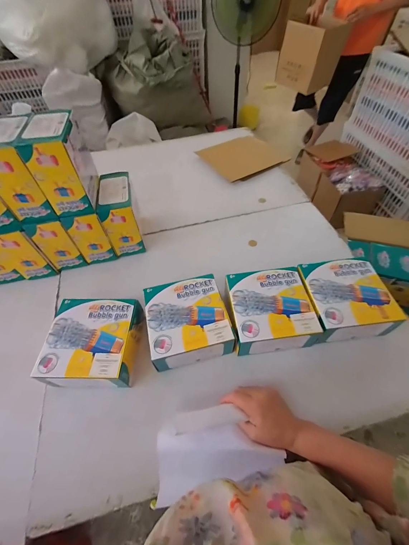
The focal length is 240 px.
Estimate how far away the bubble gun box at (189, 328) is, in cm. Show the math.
Endpoints: (147, 331), (227, 311)
Actual size ≈ 17.6 cm
Size in the image = sqrt((227 - 147)^2 + (331 - 311)^2) = 82 px
Depth = focal length * actual size / size in the image = 240 * 17.6 / 82 = 51.5 cm
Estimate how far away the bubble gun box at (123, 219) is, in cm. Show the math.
Endpoints: (108, 173), (126, 256)
Actual size ≈ 23.4 cm
Size in the image = sqrt((126 - 108)^2 + (256 - 173)^2) = 85 px
Depth = focal length * actual size / size in the image = 240 * 23.4 / 85 = 66.1 cm
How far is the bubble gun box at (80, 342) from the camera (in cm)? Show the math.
Endpoints: (41, 349), (137, 348)
Actual size ≈ 19.9 cm
Size in the image = sqrt((137 - 41)^2 + (349 - 348)^2) = 96 px
Depth = focal length * actual size / size in the image = 240 * 19.9 / 96 = 49.8 cm
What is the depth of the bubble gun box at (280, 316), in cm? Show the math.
Endpoints: (233, 321), (314, 308)
Actual size ≈ 17.4 cm
Size in the image = sqrt((314 - 233)^2 + (321 - 308)^2) = 82 px
Depth = focal length * actual size / size in the image = 240 * 17.4 / 82 = 50.9 cm
